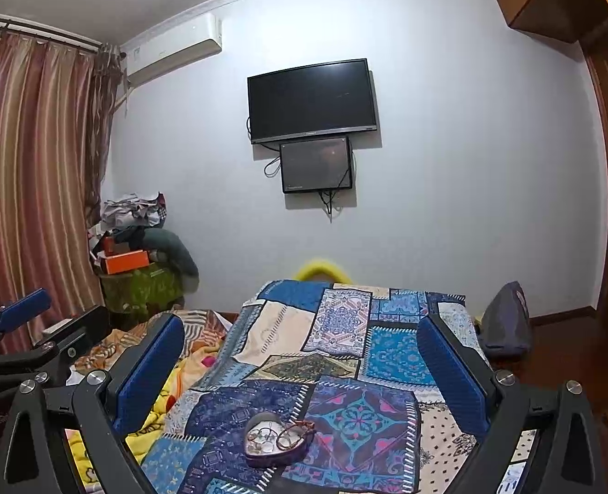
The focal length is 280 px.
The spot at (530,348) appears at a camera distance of 120.2 centimeters.
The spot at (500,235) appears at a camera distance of 139.5 centimeters.
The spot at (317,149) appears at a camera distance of 149.2 centimeters.
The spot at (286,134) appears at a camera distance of 151.7 centimeters.
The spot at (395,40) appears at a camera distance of 131.2 centimeters.
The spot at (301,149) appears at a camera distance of 151.1 centimeters.
